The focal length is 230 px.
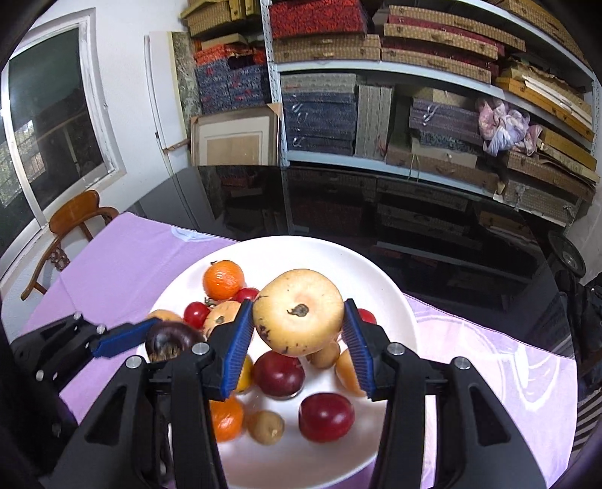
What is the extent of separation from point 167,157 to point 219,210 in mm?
1229

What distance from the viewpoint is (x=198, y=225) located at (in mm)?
380

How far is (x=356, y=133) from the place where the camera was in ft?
3.489

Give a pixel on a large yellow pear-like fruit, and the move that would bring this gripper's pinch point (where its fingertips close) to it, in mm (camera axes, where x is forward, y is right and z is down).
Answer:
(297, 311), offset (-28, -1, -8)

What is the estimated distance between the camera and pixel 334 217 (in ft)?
1.172

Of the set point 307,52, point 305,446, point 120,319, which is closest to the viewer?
point 305,446

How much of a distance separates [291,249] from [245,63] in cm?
152.4

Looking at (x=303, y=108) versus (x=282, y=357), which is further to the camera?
(x=303, y=108)

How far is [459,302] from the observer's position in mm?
218

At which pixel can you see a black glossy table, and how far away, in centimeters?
(376, 210), 36.3 centimeters

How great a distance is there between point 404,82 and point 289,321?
1.279 meters

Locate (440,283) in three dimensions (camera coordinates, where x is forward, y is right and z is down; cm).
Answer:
(24.2, 17.6, 4.4)

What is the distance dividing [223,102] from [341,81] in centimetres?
78.4

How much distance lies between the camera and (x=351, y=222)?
1.135ft

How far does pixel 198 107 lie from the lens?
130.2 centimetres

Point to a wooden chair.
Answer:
(71, 221)

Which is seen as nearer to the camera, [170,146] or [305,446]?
[305,446]

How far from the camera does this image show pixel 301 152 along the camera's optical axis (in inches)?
49.35

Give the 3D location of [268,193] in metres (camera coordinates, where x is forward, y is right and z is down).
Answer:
(0.438, -0.057, -0.107)

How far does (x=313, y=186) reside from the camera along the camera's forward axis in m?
0.441
